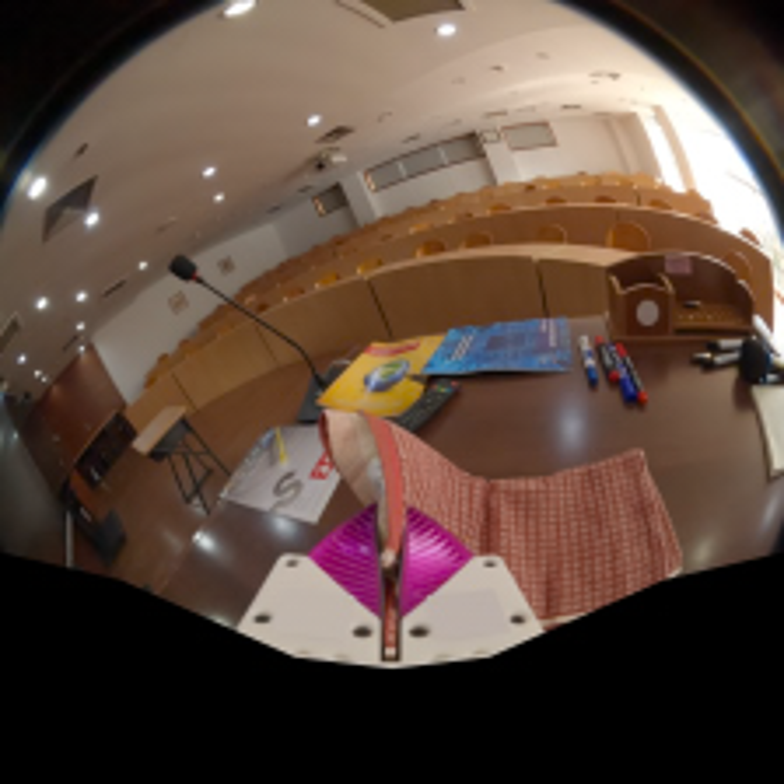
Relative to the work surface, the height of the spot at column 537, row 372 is 0.0 centimetres.
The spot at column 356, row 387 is 2.0 centimetres above the work surface.
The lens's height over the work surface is 30.3 centimetres.
